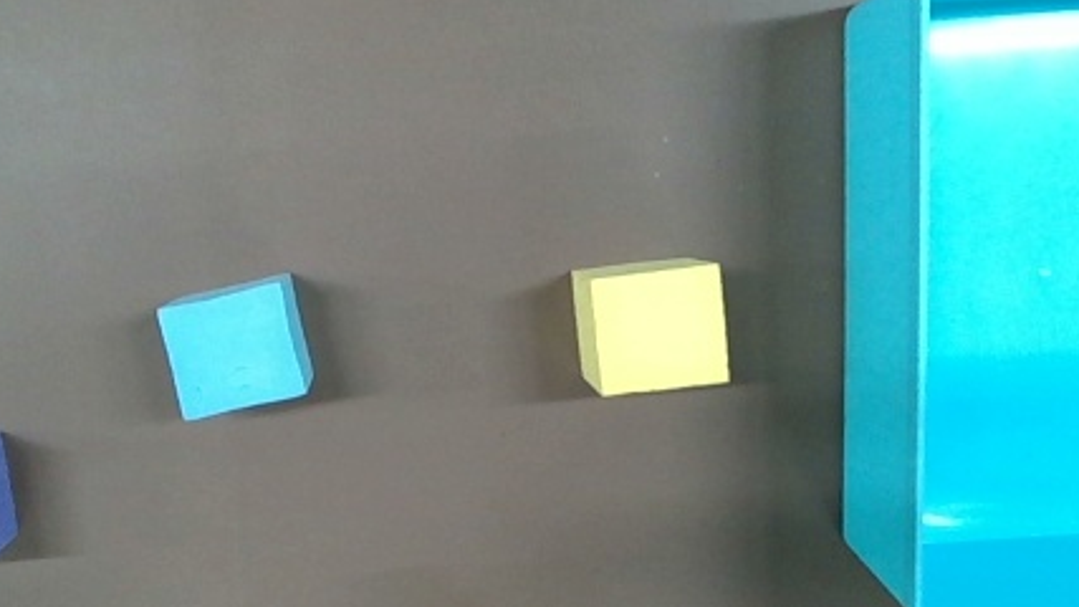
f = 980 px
For the blue block at (238, 352), is its width over 3 centimetres? Reply YES or NO.
Answer:
YES.
Work out how far the blue block at (238, 352) is from the camera's viewpoint. A rough figure will do.
Answer:
Roughly 48 centimetres.
